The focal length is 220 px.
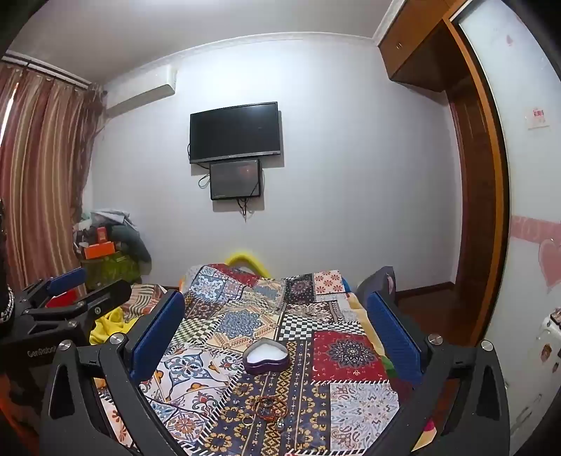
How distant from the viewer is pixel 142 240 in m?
1.78

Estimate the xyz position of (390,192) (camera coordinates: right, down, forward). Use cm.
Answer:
(97.2, -32.7, 159.6)

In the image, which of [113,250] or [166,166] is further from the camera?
[166,166]

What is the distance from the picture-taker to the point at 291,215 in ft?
5.49

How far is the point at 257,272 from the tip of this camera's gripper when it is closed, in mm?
1626

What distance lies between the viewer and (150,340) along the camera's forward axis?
75 millimetres

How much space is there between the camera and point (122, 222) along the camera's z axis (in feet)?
5.26

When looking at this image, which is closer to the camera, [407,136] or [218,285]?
[218,285]

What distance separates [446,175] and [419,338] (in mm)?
2236

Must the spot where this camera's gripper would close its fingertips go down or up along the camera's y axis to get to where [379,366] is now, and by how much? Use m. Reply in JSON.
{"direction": "down", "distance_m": 0.251}

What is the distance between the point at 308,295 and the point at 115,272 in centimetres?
155.0

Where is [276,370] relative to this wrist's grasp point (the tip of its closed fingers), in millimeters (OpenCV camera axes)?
(5, 255, 260)

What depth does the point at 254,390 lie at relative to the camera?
332mm

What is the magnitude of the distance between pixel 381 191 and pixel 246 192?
1.09 metres

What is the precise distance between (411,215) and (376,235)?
1.282 feet

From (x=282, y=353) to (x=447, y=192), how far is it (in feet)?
6.85

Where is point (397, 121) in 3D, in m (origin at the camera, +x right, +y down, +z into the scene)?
(1.094, -0.973, 1.496)

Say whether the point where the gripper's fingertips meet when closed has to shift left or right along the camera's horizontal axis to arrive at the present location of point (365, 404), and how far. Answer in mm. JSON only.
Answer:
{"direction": "right", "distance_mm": 153}

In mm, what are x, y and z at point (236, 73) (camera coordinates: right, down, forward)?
(-323, -1400, 1520)

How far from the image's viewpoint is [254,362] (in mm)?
387

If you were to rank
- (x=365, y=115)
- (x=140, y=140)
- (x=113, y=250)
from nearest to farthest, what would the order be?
(x=113, y=250) < (x=365, y=115) < (x=140, y=140)

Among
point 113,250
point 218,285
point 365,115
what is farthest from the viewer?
point 365,115

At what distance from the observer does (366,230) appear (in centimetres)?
165.3

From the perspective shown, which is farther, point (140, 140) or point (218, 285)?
point (140, 140)

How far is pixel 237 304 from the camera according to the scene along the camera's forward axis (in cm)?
76.3

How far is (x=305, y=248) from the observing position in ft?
5.59

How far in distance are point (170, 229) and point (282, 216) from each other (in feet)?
3.22
